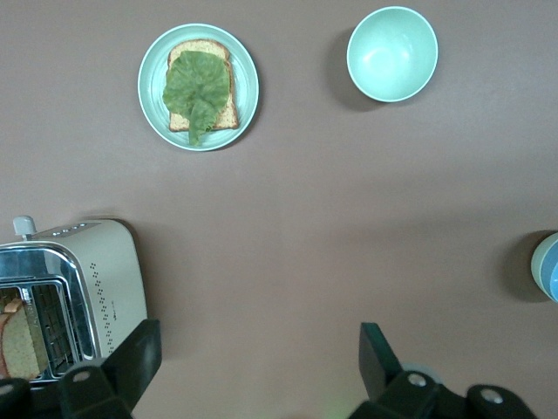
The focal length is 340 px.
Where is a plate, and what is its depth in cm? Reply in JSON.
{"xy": [152, 80], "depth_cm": 55.9}
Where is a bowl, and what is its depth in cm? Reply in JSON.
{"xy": [392, 50], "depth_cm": 54.2}
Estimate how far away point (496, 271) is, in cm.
60.9
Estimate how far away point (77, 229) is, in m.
0.54
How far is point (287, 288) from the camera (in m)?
0.63
